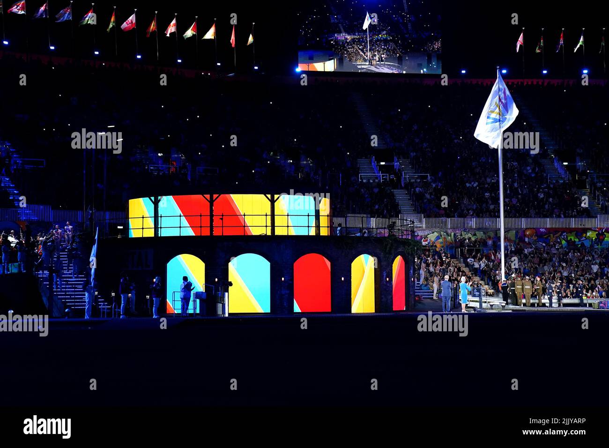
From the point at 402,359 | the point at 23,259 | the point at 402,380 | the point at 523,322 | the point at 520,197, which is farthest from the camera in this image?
the point at 520,197

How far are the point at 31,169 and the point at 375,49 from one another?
40697mm

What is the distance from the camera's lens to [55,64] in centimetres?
6619

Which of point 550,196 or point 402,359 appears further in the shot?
point 550,196

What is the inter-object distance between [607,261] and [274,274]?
2657cm

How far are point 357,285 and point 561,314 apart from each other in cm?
1008

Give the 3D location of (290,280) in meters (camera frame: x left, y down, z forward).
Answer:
(0.65, 2.63, 36.38)

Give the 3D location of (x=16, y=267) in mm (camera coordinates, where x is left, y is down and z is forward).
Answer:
(12634, 1902, 34000)

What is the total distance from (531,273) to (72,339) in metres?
34.2

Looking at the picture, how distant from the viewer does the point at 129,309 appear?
116 feet

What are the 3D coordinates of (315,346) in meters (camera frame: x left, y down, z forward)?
(-0.31, 3.26, 20.69)

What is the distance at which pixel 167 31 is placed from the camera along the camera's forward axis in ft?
196

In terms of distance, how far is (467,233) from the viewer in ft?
183

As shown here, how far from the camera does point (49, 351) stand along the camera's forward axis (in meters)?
19.7

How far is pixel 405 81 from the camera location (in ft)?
255

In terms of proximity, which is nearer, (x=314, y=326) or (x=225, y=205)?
(x=314, y=326)

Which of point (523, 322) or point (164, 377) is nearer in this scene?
point (164, 377)

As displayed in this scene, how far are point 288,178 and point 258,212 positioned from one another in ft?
58.7

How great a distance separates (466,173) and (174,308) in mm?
31275

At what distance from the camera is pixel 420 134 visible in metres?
68.2

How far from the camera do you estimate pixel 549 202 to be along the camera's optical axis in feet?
185

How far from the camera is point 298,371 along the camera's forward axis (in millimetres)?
16438

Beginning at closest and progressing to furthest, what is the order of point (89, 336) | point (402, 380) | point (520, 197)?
point (402, 380)
point (89, 336)
point (520, 197)
